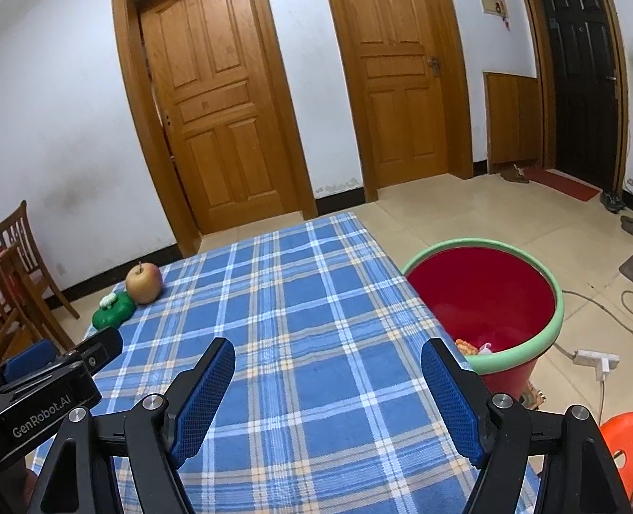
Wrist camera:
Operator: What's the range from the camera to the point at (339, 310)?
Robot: Somewhere near 0.34 m.
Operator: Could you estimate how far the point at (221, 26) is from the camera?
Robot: Estimated at 1.42 m.
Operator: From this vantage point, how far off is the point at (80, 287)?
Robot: Around 1.77 m.
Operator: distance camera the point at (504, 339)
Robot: It's about 0.44 m away.
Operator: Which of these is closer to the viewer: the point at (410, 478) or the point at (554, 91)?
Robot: The point at (410, 478) is nearer the lens.
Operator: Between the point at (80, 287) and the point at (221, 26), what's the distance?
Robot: Around 2.18 m, point to point.
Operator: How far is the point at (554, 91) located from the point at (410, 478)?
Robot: Just about 3.07 m.
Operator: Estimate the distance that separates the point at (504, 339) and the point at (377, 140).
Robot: Roughly 1.89 m in a straight line.
